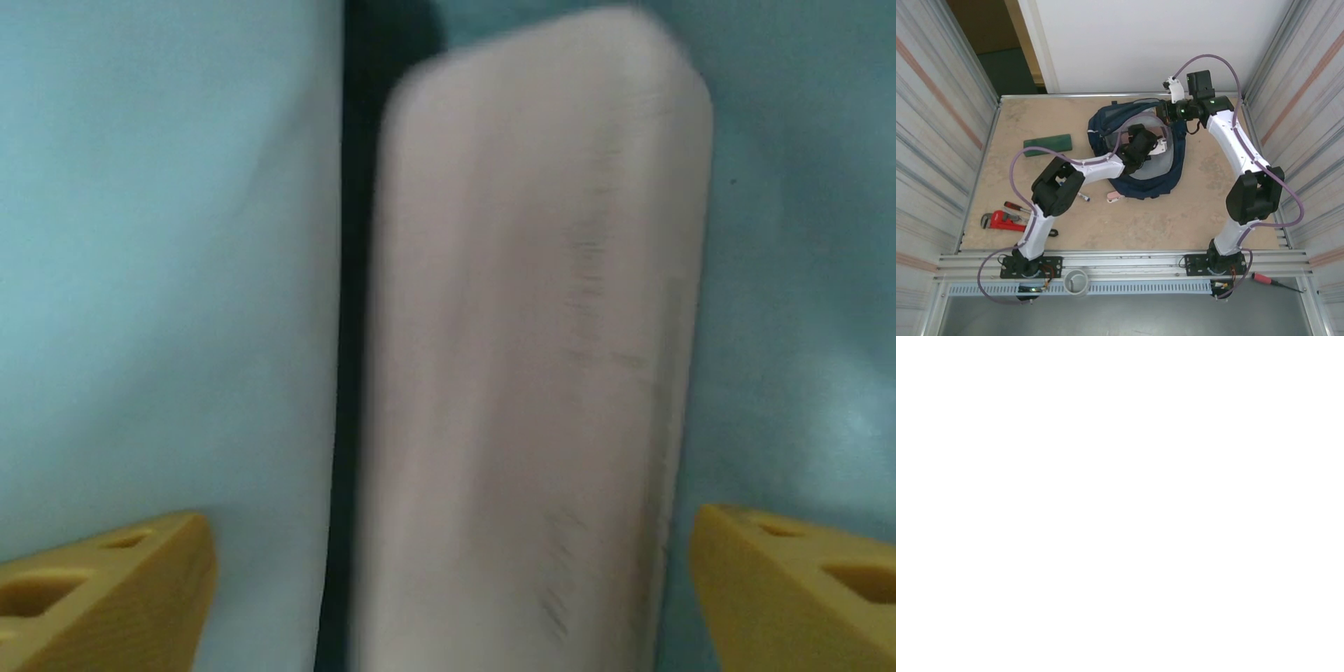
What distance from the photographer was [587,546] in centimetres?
8.5

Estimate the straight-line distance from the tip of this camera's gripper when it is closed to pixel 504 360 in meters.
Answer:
0.032

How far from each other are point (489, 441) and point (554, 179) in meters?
0.046

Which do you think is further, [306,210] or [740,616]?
[306,210]

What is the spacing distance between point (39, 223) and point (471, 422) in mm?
75

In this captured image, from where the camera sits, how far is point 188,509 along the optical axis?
9.1 centimetres

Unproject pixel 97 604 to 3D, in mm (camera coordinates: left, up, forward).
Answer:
(40, -31, 63)

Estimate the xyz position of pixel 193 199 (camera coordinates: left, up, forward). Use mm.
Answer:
(41, 22, 89)

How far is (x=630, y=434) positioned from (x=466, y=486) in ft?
0.106

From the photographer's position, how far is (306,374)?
107 millimetres

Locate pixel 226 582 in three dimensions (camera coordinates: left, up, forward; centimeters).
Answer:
(3.9, -4.4, 9.8)

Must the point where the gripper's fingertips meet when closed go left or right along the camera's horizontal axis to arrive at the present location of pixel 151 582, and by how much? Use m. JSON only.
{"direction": "left", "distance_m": 0.041}

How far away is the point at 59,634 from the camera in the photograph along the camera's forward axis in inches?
2.28

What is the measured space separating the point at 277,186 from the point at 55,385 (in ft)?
0.155

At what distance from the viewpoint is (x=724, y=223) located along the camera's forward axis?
95mm

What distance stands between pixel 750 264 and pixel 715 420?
1.07 inches

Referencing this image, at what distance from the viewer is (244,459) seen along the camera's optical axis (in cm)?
9.9

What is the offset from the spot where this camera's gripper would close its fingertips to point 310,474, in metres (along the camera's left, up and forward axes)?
(0.029, 0.007, 0.017)

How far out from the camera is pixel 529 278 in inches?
3.68

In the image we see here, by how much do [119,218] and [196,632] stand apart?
0.215 ft

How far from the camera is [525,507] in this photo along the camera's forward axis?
0.304ft

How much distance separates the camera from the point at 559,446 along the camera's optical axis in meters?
0.089
